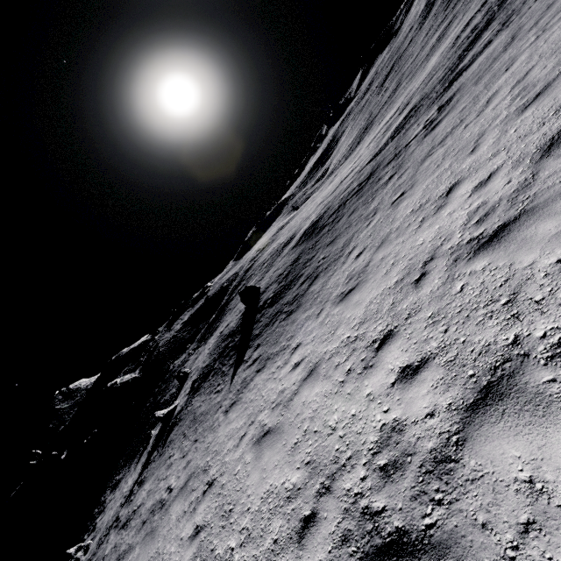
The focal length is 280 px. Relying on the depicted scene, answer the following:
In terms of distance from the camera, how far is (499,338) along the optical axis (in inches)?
117

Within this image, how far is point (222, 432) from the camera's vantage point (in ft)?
29.1

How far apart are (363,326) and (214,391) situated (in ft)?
32.7

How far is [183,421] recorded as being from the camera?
48.4 feet

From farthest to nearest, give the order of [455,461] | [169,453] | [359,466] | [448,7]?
[448,7] → [169,453] → [359,466] → [455,461]

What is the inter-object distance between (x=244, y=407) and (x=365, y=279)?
17.7 feet

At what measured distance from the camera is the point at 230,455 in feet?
23.3

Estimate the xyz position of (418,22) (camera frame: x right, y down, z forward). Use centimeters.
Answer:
(1969, -3681, 4000)

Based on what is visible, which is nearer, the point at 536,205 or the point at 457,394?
the point at 457,394

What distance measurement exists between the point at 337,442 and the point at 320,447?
385 millimetres

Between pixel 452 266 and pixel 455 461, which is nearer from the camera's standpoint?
pixel 455 461

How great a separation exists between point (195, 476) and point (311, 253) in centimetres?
1070

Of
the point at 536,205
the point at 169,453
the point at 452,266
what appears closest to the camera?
the point at 536,205

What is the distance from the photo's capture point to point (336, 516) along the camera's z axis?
323 centimetres

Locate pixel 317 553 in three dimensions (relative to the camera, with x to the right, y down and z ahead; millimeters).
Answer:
(413, 3029, 3111)

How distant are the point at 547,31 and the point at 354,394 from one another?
1088cm

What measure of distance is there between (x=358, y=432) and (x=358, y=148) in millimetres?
29354

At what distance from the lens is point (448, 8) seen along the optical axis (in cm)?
2823

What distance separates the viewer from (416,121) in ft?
47.0

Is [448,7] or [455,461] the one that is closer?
[455,461]

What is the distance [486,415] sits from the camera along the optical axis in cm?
255

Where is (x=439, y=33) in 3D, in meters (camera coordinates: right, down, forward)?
(14.35, -22.25, 25.30)

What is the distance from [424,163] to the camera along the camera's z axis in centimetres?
942
